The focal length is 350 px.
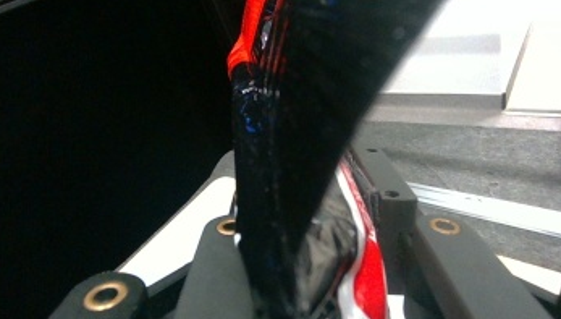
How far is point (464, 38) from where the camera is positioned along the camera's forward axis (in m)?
1.374

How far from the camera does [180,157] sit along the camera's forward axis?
135.7 centimetres

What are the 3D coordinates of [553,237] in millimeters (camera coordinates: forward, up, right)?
(960, -215, 757)

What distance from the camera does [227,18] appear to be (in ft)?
4.034

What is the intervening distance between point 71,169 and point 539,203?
56.00 inches

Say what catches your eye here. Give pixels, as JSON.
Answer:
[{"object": "crinkled bag", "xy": [299, 119]}]

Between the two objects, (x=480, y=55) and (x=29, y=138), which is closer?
(x=29, y=138)

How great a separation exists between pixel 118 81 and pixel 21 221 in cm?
48.6

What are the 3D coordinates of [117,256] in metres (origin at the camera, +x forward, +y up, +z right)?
(1.227, -0.335, -0.564)

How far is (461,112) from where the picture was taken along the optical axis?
151.7 centimetres

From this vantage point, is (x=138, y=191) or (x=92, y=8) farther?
(x=138, y=191)

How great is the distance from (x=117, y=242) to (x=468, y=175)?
1248 millimetres

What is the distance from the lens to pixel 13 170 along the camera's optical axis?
0.954m

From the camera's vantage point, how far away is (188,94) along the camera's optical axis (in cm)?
133.2

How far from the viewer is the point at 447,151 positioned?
1.365 m

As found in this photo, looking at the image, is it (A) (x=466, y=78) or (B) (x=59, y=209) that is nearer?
(B) (x=59, y=209)

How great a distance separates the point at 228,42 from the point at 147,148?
476 mm

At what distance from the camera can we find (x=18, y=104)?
0.932 meters
